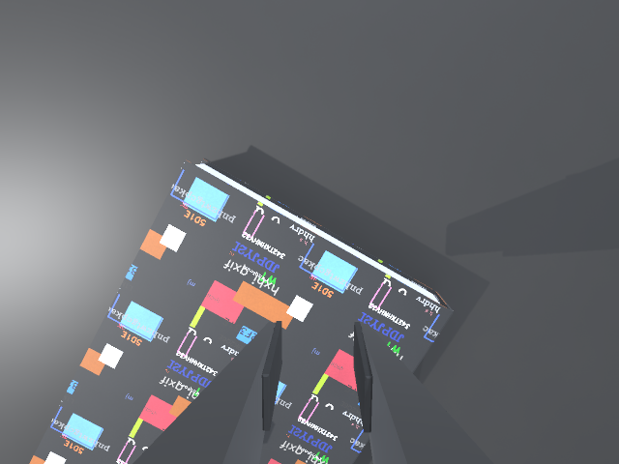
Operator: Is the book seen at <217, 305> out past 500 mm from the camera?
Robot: nope
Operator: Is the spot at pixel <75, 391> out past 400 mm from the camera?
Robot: nope
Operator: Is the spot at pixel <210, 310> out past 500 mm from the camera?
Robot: nope
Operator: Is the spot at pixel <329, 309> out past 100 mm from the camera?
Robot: yep
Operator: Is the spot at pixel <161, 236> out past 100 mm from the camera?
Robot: yep
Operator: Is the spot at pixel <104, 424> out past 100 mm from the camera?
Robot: yep
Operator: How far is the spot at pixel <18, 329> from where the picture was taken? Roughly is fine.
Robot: 257 mm
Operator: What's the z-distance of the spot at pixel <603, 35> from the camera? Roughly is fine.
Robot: 222 mm
